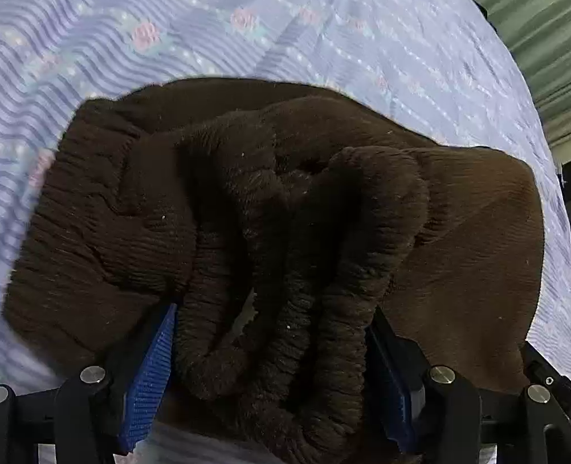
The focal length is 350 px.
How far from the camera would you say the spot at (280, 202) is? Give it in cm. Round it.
Approximately 10 cm.

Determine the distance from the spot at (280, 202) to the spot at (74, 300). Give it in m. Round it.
It comes to 0.07 m.

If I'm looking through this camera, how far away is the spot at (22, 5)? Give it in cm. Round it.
That's 13 cm.

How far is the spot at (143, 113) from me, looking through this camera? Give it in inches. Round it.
Approximately 5 in.

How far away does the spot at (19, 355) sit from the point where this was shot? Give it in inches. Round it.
4 in or so.

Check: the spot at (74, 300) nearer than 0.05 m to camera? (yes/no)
no

